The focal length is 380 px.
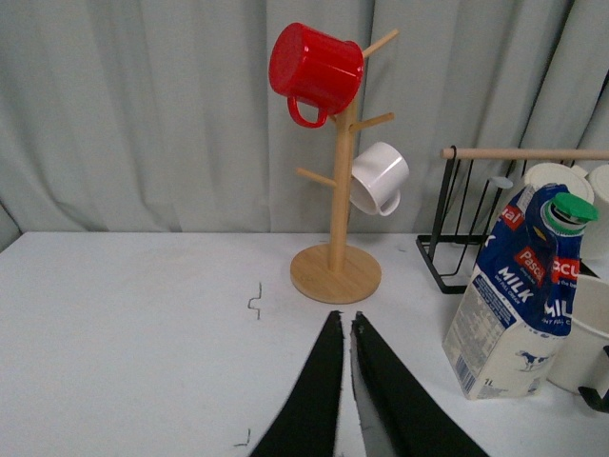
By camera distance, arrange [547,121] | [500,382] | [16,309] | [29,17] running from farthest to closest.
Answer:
[547,121]
[16,309]
[29,17]
[500,382]

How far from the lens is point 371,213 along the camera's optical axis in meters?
0.486

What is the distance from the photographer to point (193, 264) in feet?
1.778

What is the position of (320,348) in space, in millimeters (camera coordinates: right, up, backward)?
(3, -25, -82)

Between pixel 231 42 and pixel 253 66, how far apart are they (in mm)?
36

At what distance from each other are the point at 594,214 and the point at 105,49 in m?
0.505

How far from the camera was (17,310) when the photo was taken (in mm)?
455

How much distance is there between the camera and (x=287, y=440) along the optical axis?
0.060 metres

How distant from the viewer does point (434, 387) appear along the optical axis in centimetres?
37.5

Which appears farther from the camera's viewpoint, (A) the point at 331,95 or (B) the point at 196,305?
(B) the point at 196,305

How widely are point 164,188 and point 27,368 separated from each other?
0.277 m

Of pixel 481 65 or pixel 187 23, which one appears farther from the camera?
pixel 481 65

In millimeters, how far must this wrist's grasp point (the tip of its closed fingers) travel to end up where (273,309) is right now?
375

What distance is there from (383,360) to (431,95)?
471 mm

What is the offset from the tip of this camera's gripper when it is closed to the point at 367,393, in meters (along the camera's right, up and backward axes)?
(0.004, -0.012, 0.023)

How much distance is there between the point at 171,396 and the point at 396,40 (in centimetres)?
45.1

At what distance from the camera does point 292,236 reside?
61.0cm

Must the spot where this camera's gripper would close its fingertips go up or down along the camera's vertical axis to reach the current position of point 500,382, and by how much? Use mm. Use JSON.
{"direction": "down", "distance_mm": 111}

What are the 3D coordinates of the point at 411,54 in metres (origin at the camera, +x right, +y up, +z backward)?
(0.127, 0.212, -0.446)

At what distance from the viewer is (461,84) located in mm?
486

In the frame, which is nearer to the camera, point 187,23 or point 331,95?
point 331,95

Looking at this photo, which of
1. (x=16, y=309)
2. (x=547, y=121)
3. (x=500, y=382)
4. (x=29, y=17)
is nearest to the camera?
(x=500, y=382)

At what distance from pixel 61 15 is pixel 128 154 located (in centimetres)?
16.7

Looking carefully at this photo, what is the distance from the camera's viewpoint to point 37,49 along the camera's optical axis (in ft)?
1.430

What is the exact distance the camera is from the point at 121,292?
19.19 inches

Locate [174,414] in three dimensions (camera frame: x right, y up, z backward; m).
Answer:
(-0.119, -0.165, -0.345)

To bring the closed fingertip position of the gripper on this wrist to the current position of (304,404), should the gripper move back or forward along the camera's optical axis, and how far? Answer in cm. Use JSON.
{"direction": "back", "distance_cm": 3.5}
